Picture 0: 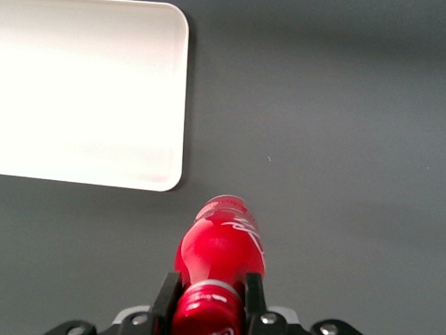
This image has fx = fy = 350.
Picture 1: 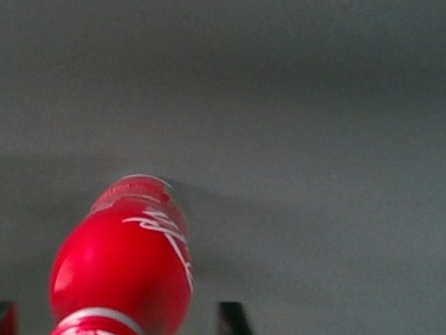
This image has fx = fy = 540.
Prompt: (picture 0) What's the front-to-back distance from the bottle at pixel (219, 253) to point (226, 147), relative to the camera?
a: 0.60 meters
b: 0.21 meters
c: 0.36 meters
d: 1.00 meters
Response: c

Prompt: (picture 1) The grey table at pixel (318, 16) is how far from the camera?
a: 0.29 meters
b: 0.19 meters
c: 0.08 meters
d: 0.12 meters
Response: a

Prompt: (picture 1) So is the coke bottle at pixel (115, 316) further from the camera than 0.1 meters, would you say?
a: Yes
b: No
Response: a

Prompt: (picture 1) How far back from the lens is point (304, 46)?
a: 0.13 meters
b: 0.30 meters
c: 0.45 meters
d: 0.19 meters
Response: b

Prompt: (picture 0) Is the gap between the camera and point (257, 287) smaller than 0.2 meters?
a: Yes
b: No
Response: a

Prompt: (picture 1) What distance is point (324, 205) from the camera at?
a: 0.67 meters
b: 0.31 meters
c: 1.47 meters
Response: b

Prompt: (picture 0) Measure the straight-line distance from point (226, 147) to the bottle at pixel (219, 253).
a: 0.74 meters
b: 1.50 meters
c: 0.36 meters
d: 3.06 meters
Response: c

